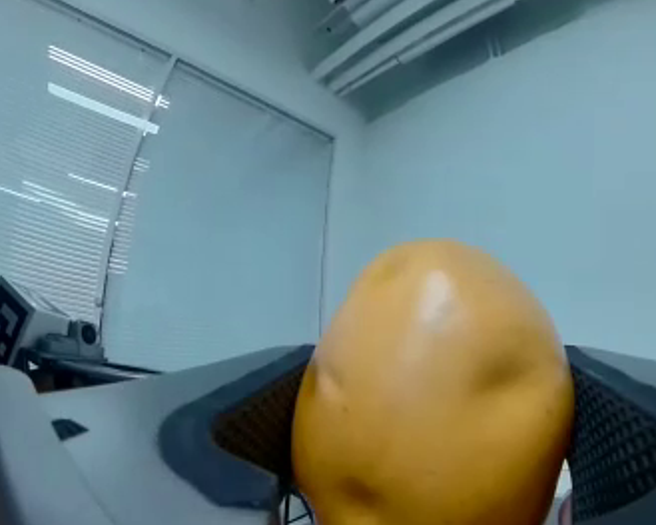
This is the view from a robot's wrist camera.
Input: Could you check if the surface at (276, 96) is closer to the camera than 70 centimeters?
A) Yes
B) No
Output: B) No
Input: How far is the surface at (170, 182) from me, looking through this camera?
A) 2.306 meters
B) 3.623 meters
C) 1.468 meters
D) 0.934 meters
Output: C) 1.468 meters
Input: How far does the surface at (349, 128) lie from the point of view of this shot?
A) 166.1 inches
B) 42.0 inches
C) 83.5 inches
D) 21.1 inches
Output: C) 83.5 inches
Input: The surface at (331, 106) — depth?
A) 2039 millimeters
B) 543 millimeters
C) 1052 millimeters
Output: A) 2039 millimeters
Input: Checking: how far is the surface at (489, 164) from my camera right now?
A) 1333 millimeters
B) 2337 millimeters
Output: A) 1333 millimeters
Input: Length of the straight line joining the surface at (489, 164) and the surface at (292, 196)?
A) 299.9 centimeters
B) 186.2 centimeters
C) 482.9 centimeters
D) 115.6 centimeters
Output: D) 115.6 centimeters
